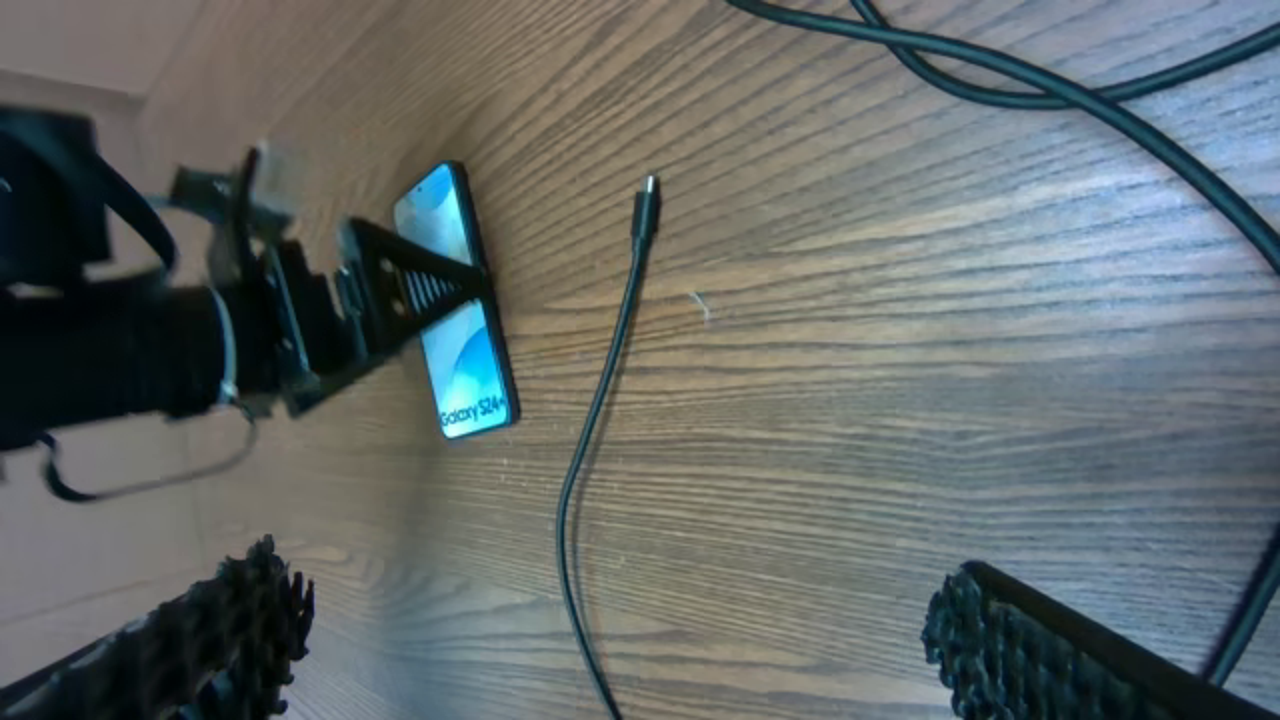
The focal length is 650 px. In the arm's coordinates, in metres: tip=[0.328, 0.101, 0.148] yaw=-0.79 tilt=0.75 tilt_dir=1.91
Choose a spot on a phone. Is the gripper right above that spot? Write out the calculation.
Phone: pixel (465, 349)
Going straight down, the gripper lands at: (944, 416)
Gap right in the image: about -0.260 m
Gap up in the image: about 0.002 m
Image right, in the arm's axes = (cos(yaw), sin(yaw)) = (cos(-0.79), sin(-0.79)) = (0.704, -0.710)
Image up, in the arm's axes = (-sin(yaw), cos(yaw)) = (0.710, 0.704)
Move = gap right * image right + gap up * image up = -0.260 * (0.704, -0.710) + 0.002 * (0.710, 0.704) = (-0.182, 0.186) m
Target = tip + move = (0.328, 0.101) + (-0.182, 0.186) = (0.146, 0.287) m
Length of the move = sqrt((-0.182)^2 + 0.186^2) = 0.260 m
Lined up (within 0.02 m)? 0.260 >= 0.02, so no
